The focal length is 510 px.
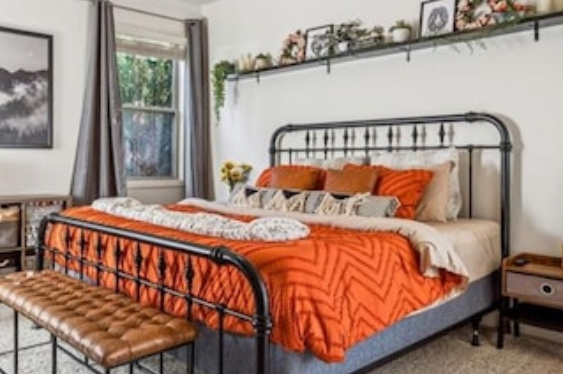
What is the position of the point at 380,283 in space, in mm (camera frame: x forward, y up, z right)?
(2244, -406, 405)

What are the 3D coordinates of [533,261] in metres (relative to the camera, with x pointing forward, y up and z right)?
(3.28, -0.45, 1.48)

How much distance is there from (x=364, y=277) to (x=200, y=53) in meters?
3.87

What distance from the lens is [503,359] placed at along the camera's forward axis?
307 cm

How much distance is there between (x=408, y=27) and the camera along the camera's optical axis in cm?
388

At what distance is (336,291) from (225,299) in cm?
42

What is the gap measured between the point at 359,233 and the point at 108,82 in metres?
3.02

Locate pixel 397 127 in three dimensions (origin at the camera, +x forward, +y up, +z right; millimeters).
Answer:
(4122, 464, 882)

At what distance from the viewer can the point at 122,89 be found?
5.02 metres

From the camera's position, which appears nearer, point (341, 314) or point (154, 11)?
point (341, 314)

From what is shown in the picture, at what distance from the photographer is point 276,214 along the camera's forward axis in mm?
3318

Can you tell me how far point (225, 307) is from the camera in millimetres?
1950

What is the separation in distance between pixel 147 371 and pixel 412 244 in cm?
144

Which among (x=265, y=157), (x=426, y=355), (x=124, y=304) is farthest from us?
(x=265, y=157)

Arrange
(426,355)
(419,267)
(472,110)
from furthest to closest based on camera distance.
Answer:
1. (472,110)
2. (426,355)
3. (419,267)

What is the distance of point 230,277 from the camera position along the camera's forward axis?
195 centimetres

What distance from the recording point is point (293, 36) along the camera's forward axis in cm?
459

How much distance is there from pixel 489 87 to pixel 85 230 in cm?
280

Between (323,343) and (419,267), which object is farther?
(419,267)

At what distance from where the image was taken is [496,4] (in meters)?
3.44

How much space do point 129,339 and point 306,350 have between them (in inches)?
24.6

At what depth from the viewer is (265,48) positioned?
5.02 m

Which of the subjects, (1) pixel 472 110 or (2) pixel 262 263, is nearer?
(2) pixel 262 263
